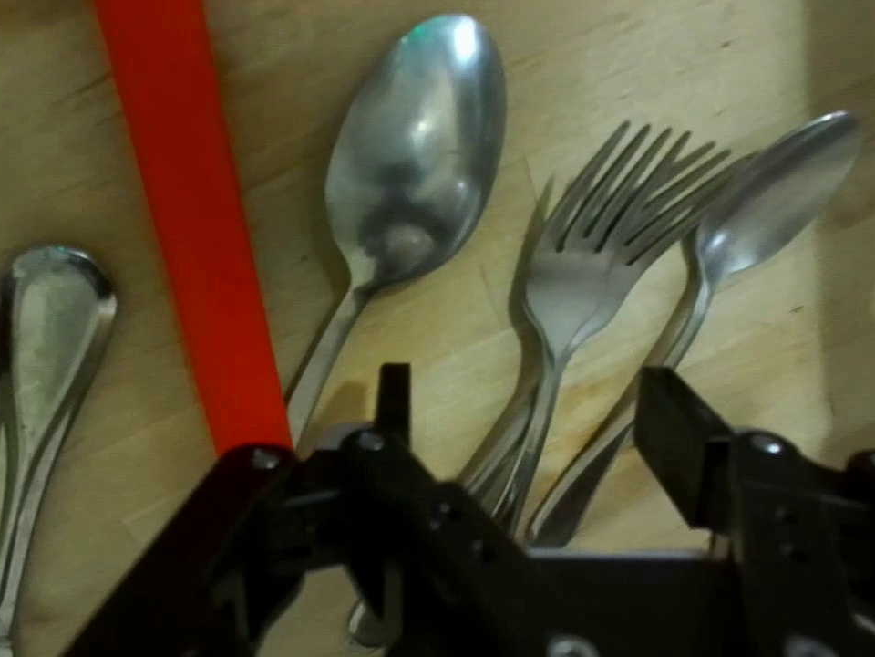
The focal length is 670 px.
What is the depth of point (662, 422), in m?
0.153
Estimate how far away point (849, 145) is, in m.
0.180
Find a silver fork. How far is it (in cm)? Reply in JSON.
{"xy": [573, 283], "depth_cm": 19.5}
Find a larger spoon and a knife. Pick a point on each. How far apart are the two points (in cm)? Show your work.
Larger spoon: at (417, 156), depth ≈ 15.8 cm
Knife: at (46, 346), depth ≈ 15.7 cm
Offset in the image plane ≈ 9.8 cm
Depth offset = 15.8 - 15.7 = 0.1 cm
Total distance = √(offset in the image plane² + depth offset²) = √(9.8² + 0.1²) = 9.8 cm
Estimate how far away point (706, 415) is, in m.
0.136
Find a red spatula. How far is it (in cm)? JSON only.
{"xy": [195, 229], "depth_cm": 15.0}
